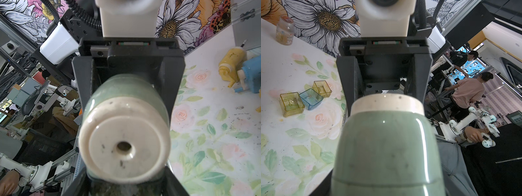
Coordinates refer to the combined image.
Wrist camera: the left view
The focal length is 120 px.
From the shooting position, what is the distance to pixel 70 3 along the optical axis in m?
0.153

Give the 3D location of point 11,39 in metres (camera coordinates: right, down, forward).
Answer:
(-0.561, -0.258, 0.550)

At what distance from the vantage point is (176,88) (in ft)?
0.369

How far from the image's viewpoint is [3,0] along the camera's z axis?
0.493 metres

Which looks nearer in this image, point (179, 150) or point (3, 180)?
point (179, 150)

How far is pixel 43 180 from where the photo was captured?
0.700 meters

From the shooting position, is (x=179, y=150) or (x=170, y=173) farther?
(x=179, y=150)

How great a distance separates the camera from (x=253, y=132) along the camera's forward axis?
310 millimetres

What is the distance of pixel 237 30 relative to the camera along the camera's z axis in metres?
0.419

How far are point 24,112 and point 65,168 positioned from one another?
0.402 metres

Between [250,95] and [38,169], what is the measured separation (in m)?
1.102

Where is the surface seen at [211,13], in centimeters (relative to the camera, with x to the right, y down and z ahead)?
(38.4, -37.6, 61.2)

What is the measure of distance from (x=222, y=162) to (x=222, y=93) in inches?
8.20

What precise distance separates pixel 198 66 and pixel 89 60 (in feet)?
1.833

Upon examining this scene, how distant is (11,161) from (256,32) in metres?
1.243

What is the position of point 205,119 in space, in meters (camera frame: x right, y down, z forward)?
(0.241, 0.064, 0.397)

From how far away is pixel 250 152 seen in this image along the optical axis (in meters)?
0.292

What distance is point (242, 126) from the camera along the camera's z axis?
330 mm

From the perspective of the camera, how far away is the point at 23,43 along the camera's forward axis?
565 mm

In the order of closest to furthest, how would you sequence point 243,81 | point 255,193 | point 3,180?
1. point 255,193
2. point 243,81
3. point 3,180

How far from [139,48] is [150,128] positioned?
8.4 centimetres

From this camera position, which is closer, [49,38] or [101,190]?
[101,190]

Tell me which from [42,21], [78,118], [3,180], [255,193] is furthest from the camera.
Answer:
[78,118]
